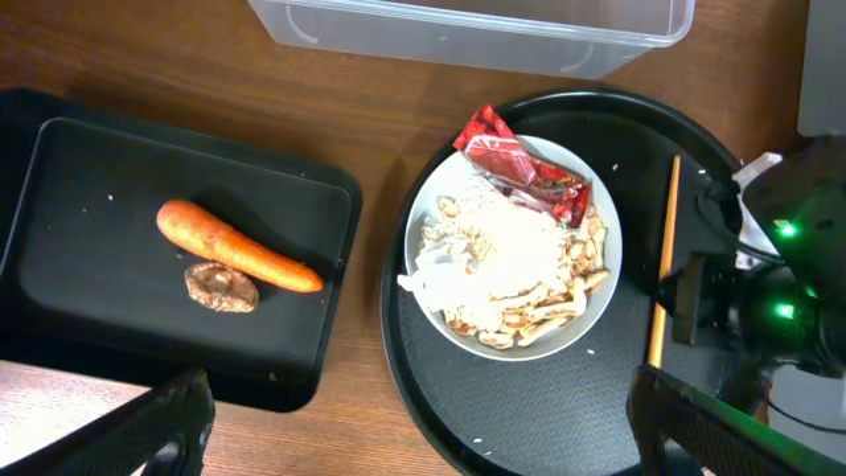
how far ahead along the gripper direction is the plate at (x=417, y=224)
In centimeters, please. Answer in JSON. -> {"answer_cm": 25.1}
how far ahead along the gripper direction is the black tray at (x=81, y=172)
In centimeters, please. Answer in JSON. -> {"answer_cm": 25.5}
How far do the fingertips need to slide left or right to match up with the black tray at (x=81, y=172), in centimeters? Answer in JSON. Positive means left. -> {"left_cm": 27.3}
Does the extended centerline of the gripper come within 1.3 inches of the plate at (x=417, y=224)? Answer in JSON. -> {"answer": false}
